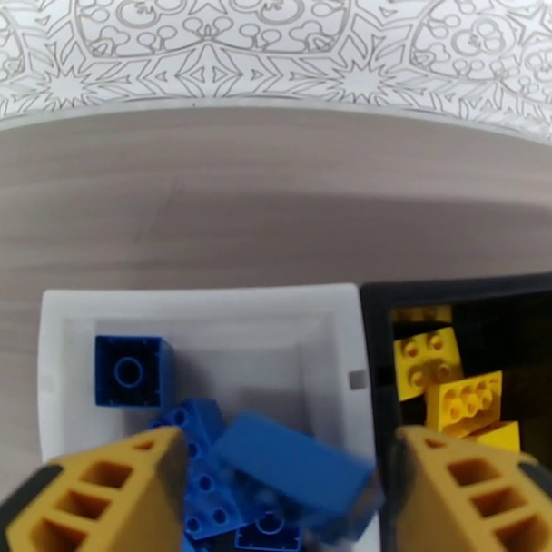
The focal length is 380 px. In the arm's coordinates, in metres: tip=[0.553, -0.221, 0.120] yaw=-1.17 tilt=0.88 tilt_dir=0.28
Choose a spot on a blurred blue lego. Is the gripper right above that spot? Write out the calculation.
Blurred blue lego: pixel (291, 473)
Going straight down, the gripper lands at: (286, 447)
Offset right in the image ≈ 0.001 m
Offset up in the image ≈ -0.007 m
Image right, in the arm's axes = (cos(yaw), sin(yaw)) = (cos(-1.17), sin(-1.17)) = (0.390, -0.921)
Image up, in the arm's axes = (-sin(yaw), cos(yaw)) = (0.921, 0.390)
Move = offset right × image right + offset up × image up = 0.001 × (0.390, -0.921) + (-0.007) × (0.921, 0.390) = (-0.006, -0.004) m
Goal = tip + move = (0.553, -0.221) + (-0.006, -0.004) = (0.547, -0.225) m
Distance to move = √((-0.006)² + (-0.004)²) = 0.007 m
Lined up (within 0.02 m)? 0.007 < 0.02, so yes
